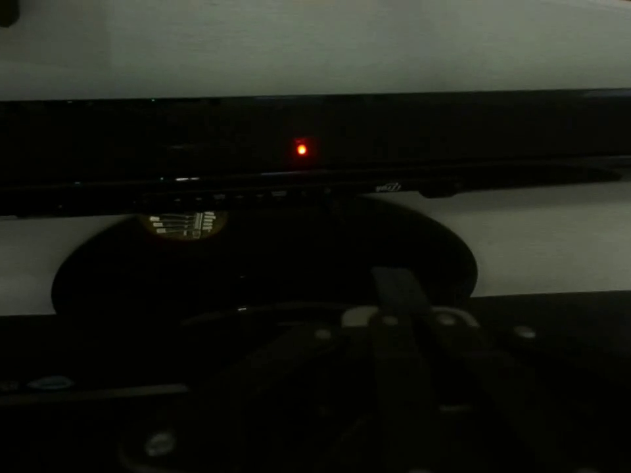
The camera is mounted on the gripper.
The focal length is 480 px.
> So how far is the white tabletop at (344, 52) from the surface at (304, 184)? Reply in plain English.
It comes to 4.4 inches.
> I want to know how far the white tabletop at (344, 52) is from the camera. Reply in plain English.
The camera is 13.8 inches from the white tabletop at (344, 52).
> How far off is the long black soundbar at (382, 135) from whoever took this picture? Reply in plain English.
12.8 inches, roughly.
